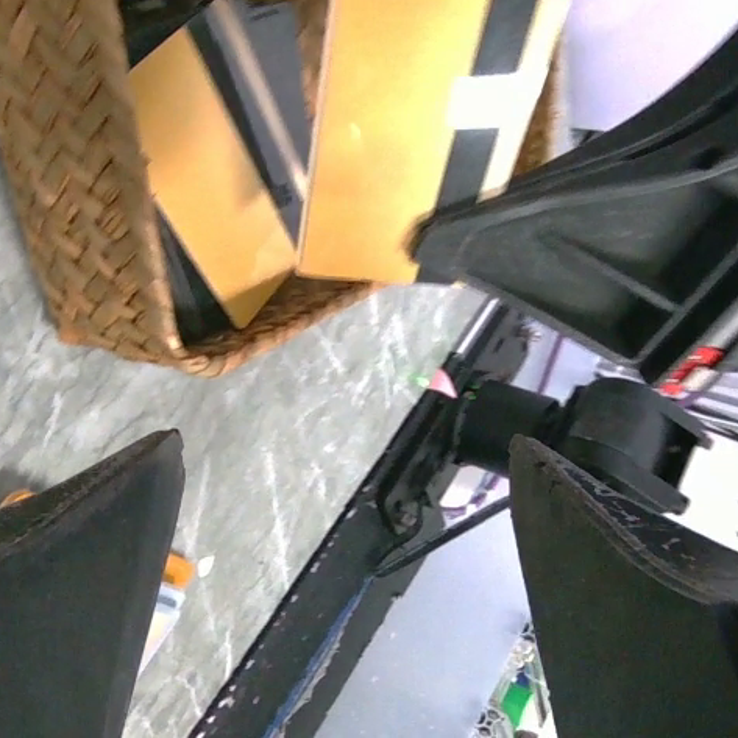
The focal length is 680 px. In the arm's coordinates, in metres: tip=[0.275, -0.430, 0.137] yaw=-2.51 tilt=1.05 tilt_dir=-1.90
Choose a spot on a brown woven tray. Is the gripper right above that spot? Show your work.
Brown woven tray: at (44, 31)
Where the gripper would land: (67, 350)
Gap right in the image ≈ -0.012 m
Gap up in the image ≈ 0.087 m
Image right, in the arm's axes = (cos(yaw), sin(yaw)) = (cos(-2.51), sin(-2.51)) = (-0.807, -0.590)
Image up, in the arm's axes = (-sin(yaw), cos(yaw)) = (0.590, -0.807)
Move = gap right × image right + gap up × image up = -0.012 × (-0.807, -0.590) + 0.087 × (0.590, -0.807) = (0.061, -0.063) m
Target = tip + move = (0.275, -0.430) + (0.061, -0.063) = (0.336, -0.493) m
Distance to move = √(0.061² + (-0.063)²) = 0.088 m
Lined up (within 0.02 m)? 0.088 ≥ 0.02, so no
